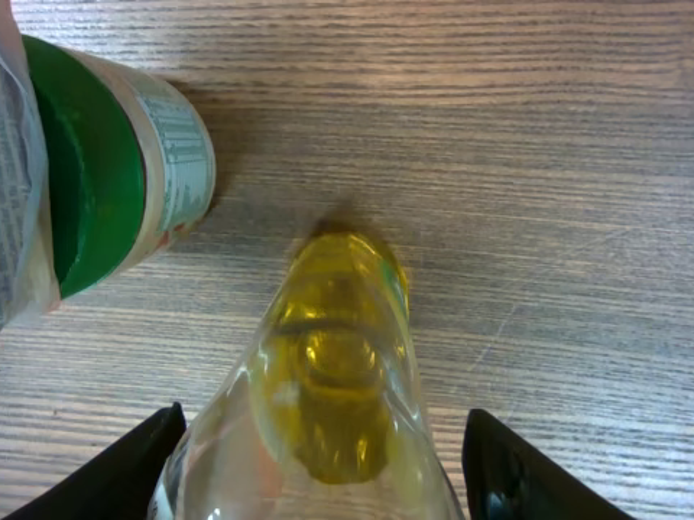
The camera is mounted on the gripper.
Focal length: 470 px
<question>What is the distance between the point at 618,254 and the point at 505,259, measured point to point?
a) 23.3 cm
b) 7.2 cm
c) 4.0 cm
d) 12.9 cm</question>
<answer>c) 4.0 cm</answer>
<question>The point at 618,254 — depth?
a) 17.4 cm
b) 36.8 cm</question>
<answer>a) 17.4 cm</answer>
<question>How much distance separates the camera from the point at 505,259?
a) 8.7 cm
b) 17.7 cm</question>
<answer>b) 17.7 cm</answer>
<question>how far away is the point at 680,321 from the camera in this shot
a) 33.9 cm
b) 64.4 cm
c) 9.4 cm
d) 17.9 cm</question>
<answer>d) 17.9 cm</answer>
